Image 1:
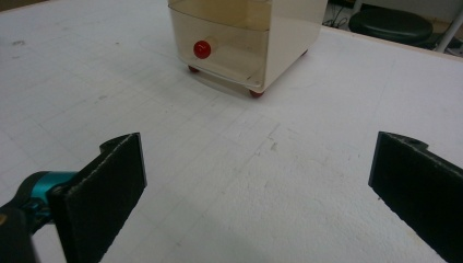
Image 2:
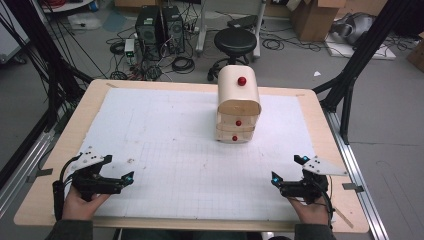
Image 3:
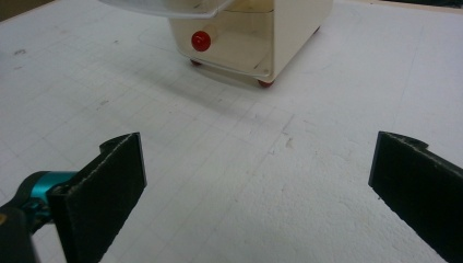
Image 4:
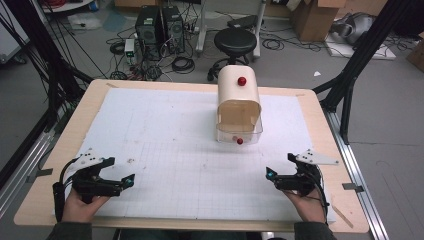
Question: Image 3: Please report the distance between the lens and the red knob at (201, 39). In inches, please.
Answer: 8.1 inches.

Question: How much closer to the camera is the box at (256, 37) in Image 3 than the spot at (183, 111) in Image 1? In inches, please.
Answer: 2.2 inches.

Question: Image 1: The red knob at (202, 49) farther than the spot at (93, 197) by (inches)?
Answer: 6.5 inches.

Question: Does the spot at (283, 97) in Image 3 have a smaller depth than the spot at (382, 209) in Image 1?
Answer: No.

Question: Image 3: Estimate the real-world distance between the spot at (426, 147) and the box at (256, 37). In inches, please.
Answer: 5.9 inches.

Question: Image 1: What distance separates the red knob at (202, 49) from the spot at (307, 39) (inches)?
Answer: 5.8 inches.

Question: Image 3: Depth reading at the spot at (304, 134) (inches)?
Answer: 7.7 inches.

